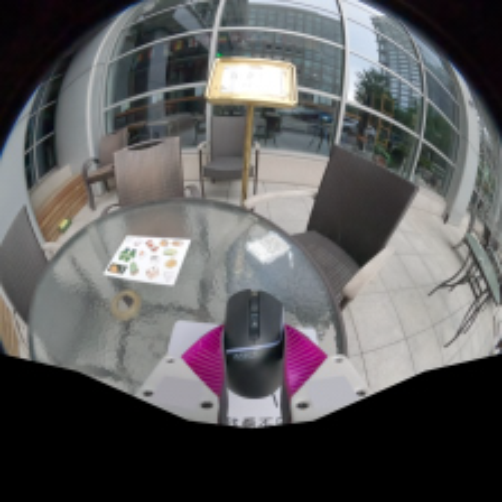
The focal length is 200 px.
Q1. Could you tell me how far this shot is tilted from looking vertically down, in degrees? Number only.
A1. 47

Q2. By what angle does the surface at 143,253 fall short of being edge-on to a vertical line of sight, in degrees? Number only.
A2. 90

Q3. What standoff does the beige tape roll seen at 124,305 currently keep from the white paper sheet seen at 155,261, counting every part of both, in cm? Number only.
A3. 3.2

